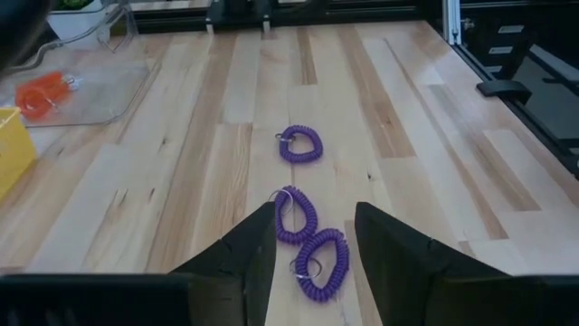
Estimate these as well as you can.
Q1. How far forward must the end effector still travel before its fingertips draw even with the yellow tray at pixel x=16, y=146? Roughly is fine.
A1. 187 millimeters.

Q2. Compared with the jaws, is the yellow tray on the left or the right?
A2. Left, as far as I can tell.

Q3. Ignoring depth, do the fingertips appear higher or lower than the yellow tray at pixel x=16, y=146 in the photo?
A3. The fingertips are lower in the photo.

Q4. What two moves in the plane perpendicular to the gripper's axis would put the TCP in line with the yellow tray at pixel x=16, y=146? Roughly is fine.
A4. Move the gripper 291 millimeters left and 26 millimeters down.

